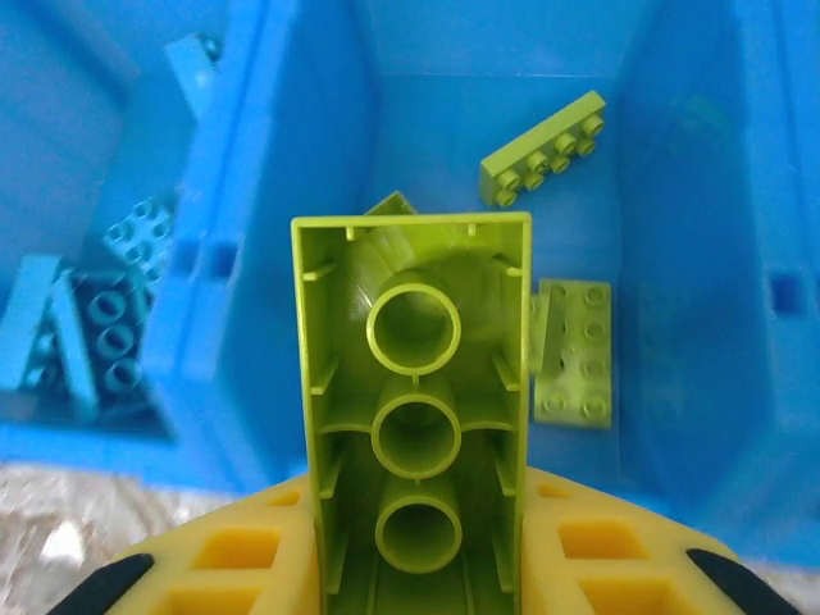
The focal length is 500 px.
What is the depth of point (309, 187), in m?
0.179
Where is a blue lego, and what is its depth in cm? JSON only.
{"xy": [192, 57], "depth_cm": 25.8}
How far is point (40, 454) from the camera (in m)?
0.183
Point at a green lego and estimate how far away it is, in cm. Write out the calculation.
Location: (547, 146)
Endpoints: (481, 192), (601, 114)
Span in the image = sqrt((601 - 481)**2 + (192 - 114)**2) = 143 px
True span ~ 6.4 cm
Distance from the camera = focal length * true span / span in the image = 500 * 6.4 / 143 = 22.4 cm
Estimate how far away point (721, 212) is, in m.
0.142
